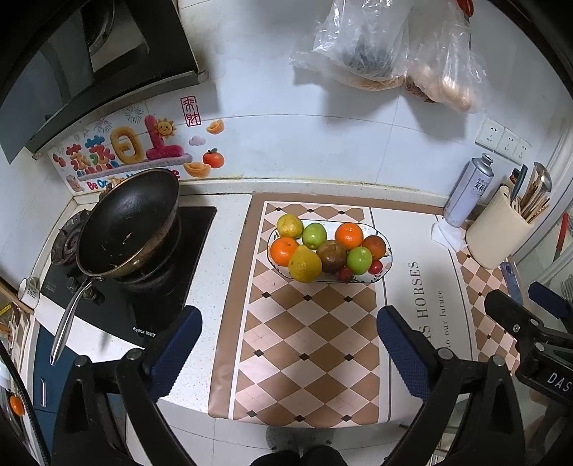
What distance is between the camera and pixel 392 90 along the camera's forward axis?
34.1 cm

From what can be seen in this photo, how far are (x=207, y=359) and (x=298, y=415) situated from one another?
0.645 ft

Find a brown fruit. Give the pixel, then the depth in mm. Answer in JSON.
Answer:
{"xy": [332, 255], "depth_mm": 412}

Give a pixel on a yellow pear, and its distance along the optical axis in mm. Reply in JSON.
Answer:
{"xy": [304, 265], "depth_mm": 384}

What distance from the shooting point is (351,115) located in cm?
41.1

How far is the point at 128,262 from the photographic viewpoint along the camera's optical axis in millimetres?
308

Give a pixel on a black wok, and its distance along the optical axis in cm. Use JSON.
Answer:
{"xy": [129, 222], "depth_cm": 47.3}

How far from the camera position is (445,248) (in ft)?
1.593

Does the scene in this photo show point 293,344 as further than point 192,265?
No

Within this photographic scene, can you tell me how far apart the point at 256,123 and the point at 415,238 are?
0.489 m

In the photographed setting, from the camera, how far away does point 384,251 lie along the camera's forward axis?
0.437 m

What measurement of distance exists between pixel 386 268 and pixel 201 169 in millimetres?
543

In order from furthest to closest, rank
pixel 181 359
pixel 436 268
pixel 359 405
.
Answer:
pixel 436 268 > pixel 359 405 > pixel 181 359

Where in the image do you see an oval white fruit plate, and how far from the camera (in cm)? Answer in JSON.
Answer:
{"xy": [385, 265], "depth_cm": 43.9}

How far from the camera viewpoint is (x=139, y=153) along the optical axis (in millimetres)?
505

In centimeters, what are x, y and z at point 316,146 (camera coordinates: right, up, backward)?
(6.9, 23.2, -49.2)

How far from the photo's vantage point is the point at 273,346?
1.222 ft

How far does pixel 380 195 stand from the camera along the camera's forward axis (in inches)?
22.75

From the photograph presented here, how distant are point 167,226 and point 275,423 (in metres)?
0.414

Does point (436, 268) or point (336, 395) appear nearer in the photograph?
point (336, 395)

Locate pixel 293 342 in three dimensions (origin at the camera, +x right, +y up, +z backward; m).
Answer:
(0.011, -0.184, -0.376)
